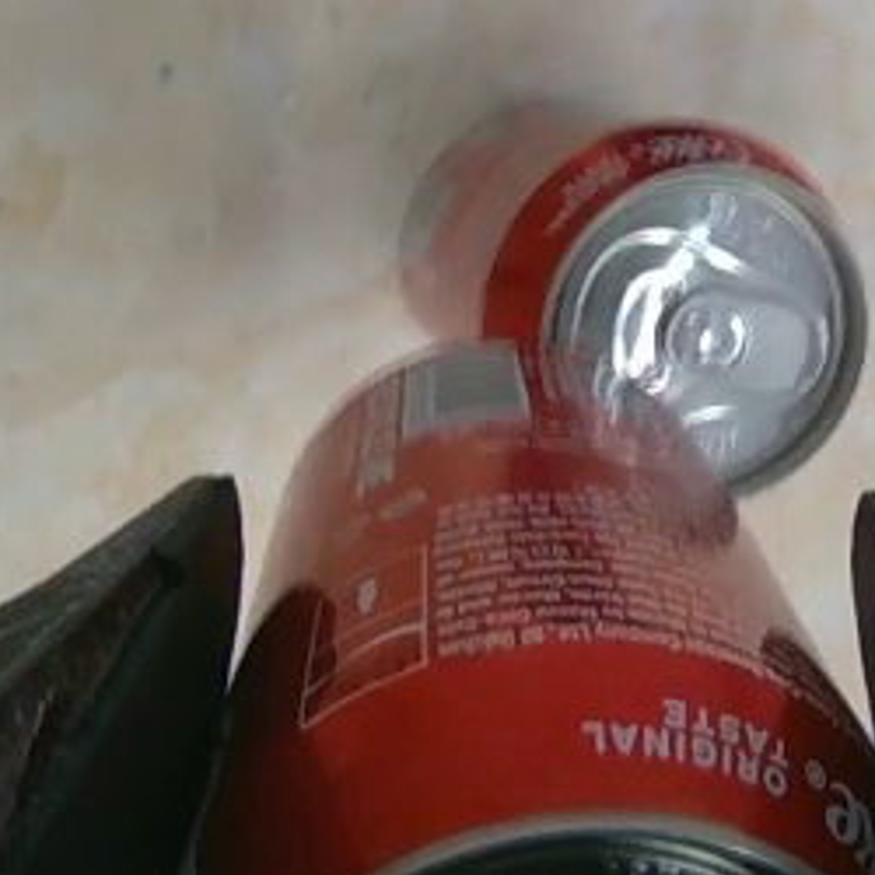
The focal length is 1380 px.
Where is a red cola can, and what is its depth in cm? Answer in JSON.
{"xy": [547, 869], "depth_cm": 9.2}
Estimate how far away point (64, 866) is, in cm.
9.0
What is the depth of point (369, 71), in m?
0.303
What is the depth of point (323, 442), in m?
0.162
